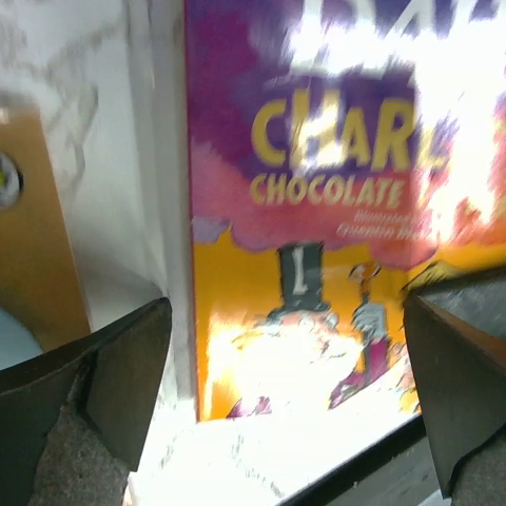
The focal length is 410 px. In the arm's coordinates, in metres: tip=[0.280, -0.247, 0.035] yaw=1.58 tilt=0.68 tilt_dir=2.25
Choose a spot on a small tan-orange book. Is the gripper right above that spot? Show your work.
Small tan-orange book: at (8, 250)
Spot straight below the gripper: (285, 306)
Offset right in the image ≈ -0.076 m
Offset up in the image ≈ 0.038 m
Image right, in the arm's axes = (cos(yaw), sin(yaw)) = (cos(1.58), sin(1.58)) = (-0.009, 1.000)
Image up, in the arm's axes = (-sin(yaw), cos(yaw)) = (-1.000, -0.009)
Move = offset right * image right + offset up * image up = -0.076 * (-0.009, 1.000) + 0.038 * (-1.000, -0.009) = (-0.037, -0.076) m
Target = tip + move = (0.280, -0.247) + (-0.037, -0.076) = (0.243, -0.323) m
Distance to move = sqrt((-0.037)^2 + (-0.076)^2) = 0.085 m
Lined up (within 0.02 m)? 0.085 >= 0.02, so no
